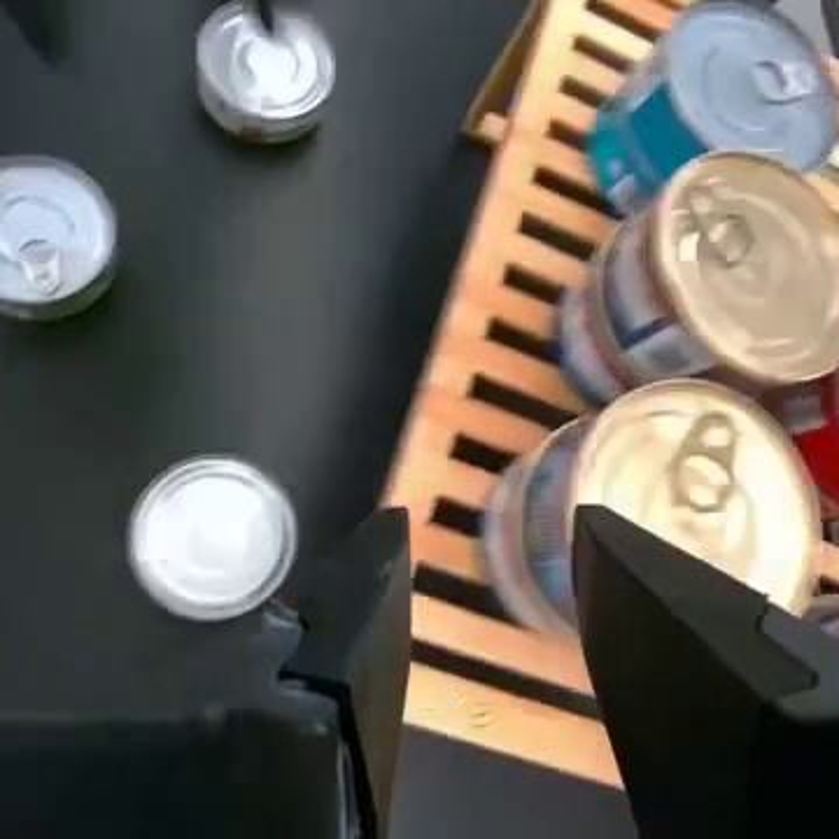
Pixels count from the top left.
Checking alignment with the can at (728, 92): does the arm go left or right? right
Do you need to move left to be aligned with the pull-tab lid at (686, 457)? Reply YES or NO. NO
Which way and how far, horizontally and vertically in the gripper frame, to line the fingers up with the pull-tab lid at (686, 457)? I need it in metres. Go 0.075 metres to the right and 0.037 metres down.
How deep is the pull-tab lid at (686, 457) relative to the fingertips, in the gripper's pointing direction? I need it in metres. Looks like 0.116 metres.
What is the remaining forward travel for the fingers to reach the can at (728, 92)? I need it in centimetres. It's 23.7 centimetres.
